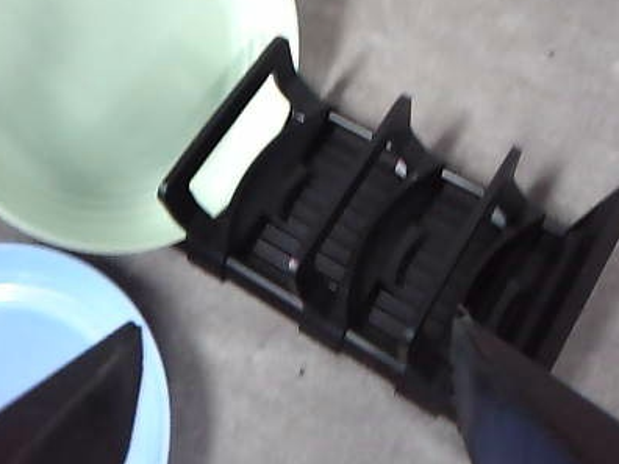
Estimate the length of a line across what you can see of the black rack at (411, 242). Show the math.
Physical size: about 18.1 cm
Edge pixels: (203, 128), (574, 319)
Size in the image = sqrt((574 - 203)^2 + (319 - 128)^2) = 417 px
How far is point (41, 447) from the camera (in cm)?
8.4
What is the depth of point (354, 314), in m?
0.343
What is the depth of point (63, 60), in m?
0.336
